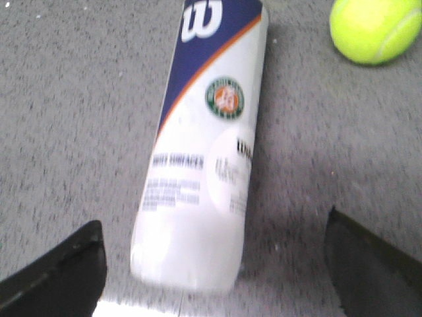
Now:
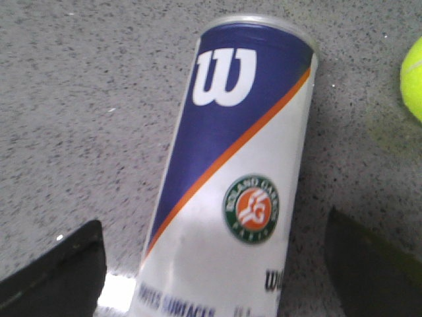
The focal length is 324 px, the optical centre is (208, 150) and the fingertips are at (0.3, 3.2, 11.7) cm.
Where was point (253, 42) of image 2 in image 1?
out of view
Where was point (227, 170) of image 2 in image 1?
[207, 74]
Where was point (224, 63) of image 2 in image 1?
[200, 11]
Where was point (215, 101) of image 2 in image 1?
[196, 36]
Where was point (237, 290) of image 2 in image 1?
[218, 149]
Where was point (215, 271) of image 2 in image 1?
[202, 136]
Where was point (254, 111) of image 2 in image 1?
[222, 39]
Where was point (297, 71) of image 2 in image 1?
[251, 13]
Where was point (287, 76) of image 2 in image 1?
[244, 18]
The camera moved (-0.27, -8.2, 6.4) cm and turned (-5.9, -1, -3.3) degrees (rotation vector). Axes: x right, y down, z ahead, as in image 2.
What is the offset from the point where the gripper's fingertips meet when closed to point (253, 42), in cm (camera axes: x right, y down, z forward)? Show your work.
Same point in image 1: out of view, so can't triangulate
Depth by eye ≈ 16.3 cm
Right of the camera = (x - centre x) · depth / focal length = (253 - 208) · 16.3 / 324 = 2.3 cm
Down from the camera = (y - centre y) · depth / focal length = (42 - 150) · 16.3 / 324 = -5.4 cm
Offset = (right, down, depth) - fingertips = (2.3, -5.4, 16.3) - (0.3, 3.2, 11.7) = (2.0, -8.6, 4.6) cm
Between the fingers? no
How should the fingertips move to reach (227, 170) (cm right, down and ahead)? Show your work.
Same point in image 1: (207, 74)
Lens distortion: small
Corrected for the turn = (207, 74) rotated by (5.9, 1, 3.3) degrees = (218, 38)
Shift in y = 38 - 170 = -132 px
Pixels from centre = 38 - 150 = -112 px
Depth = (focal length · move down - pixels from centre · move ahead) / shift = (324 · (-8.2) - (-112) · 6.4) / (-132) = (-2656.8 - (-716.8)) / (-132) = -1940 / (-132) = 14.7 cm
Right of the camera = (x - centre x) · depth / focal length = (227 - 208) · 14.7 / 324 = 0.9 cm
Down from the camera = (y - centre y) · depth / focal length = (170 - 150) · 14.7 / 324 = 0.9 cm
Offset = (right, down, depth) - fingertips = (0.9, 0.9, 14.7) - (0.3, 3.2, 11.7) = (0.6, -2.3, 3.0) cm
Between the fingers? no
